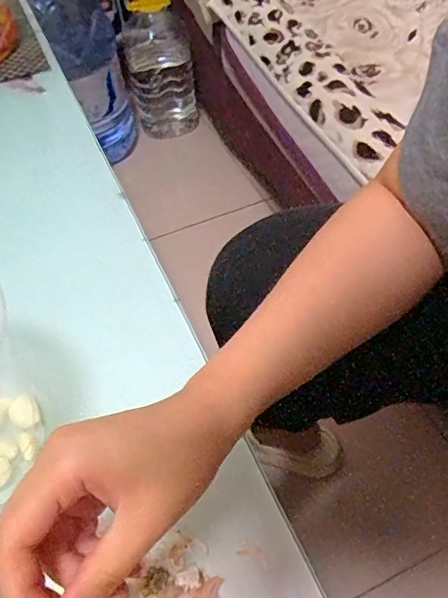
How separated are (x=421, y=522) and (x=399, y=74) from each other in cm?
69.4

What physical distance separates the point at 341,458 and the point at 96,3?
1.151 m

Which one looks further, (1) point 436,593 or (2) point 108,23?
(2) point 108,23

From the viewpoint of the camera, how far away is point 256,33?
34.58 inches

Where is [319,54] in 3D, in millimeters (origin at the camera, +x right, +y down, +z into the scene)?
(155, -380, 805)

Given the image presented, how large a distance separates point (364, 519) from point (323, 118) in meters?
0.608

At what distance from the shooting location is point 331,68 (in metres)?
0.773

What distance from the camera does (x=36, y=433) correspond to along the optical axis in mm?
348

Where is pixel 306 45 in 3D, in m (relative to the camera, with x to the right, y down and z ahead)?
(0.139, -0.406, 0.832)

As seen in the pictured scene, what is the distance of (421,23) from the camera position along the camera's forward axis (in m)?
0.892

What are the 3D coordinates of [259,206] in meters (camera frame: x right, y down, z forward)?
(0.090, -0.215, 1.207)

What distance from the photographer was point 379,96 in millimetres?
731

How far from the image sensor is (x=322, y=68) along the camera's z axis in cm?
77.6

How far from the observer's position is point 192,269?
1.197 metres

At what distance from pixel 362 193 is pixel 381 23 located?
66.8 cm

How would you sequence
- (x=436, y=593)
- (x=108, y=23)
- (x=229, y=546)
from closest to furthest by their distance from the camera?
(x=229, y=546) → (x=436, y=593) → (x=108, y=23)

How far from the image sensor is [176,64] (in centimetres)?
124.9

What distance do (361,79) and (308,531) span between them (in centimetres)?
69.9

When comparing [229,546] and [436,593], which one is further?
[436,593]

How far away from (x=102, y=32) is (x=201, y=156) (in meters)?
0.394

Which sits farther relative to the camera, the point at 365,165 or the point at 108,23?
the point at 108,23

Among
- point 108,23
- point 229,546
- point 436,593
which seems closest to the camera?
point 229,546

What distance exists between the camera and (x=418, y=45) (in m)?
0.851
